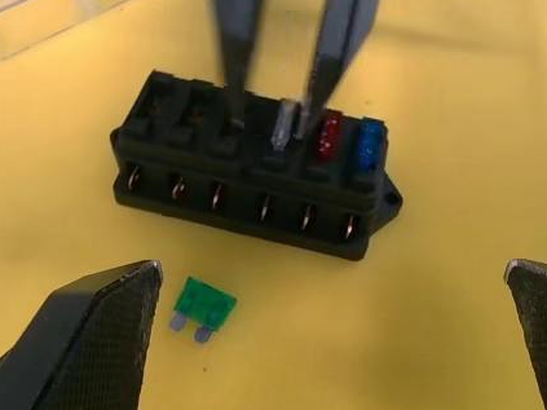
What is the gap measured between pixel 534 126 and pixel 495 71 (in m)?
0.04

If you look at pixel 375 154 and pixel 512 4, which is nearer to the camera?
pixel 375 154

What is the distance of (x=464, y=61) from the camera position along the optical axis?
242mm

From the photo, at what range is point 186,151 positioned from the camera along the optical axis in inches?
6.65

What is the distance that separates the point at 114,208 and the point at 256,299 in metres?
0.07

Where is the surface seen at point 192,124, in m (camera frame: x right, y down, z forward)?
(-0.028, -0.027, 0.179)

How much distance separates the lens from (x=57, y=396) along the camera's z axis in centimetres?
5.9

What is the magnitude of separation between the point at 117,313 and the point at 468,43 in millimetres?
229

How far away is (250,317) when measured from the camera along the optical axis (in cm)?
16.9

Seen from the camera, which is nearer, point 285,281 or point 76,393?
point 76,393

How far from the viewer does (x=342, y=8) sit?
0.503 ft

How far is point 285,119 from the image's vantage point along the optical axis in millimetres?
168

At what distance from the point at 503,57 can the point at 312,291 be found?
0.16 m

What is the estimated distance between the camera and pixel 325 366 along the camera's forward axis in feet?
0.52

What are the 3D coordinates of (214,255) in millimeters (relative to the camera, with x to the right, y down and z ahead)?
(-21, 18, 183)

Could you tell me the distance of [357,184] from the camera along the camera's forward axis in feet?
0.53

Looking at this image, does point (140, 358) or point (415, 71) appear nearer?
point (140, 358)

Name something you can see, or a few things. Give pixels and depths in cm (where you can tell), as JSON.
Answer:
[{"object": "fuse box", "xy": [256, 168], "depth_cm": 16.6}, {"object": "green fuse", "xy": [204, 305], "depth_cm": 16.7}, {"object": "red fuse", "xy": [327, 136], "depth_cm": 17.0}, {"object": "pale clear fuse", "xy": [286, 124]}, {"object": "blue fuse", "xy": [370, 145], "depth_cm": 16.8}]
